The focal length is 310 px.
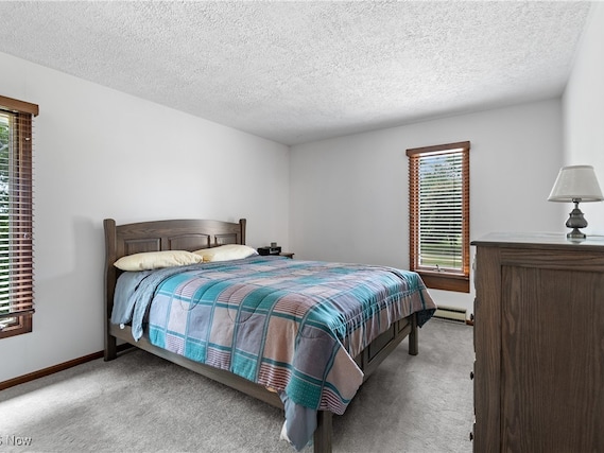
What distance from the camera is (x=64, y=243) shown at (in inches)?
109

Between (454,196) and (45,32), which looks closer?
(45,32)

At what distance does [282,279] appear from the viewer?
2426mm

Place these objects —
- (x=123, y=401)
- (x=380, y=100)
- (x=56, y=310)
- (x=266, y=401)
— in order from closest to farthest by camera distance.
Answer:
1. (x=266, y=401)
2. (x=123, y=401)
3. (x=56, y=310)
4. (x=380, y=100)

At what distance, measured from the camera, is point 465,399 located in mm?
2112

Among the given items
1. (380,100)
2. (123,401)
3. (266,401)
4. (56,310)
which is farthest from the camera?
(380,100)

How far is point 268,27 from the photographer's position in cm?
207

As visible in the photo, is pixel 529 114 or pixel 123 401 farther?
pixel 529 114

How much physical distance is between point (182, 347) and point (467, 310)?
323 cm

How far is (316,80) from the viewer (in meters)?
2.84

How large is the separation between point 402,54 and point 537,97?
189cm

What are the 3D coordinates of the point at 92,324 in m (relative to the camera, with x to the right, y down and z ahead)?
(-1.95, 0.91, 2.95)

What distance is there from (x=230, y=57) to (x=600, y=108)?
99.7 inches

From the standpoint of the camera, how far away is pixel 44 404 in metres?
2.18

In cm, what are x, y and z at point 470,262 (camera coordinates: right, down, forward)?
(204, 44, 364)

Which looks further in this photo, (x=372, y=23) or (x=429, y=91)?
(x=429, y=91)

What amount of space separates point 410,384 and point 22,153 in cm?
355

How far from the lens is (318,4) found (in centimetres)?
185

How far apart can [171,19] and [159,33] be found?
0.21m

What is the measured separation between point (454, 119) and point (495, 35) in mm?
1733

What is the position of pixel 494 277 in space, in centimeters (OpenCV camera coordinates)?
(67, 18, 105)

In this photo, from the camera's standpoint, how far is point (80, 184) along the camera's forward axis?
113 inches

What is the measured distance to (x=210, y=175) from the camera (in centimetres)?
404
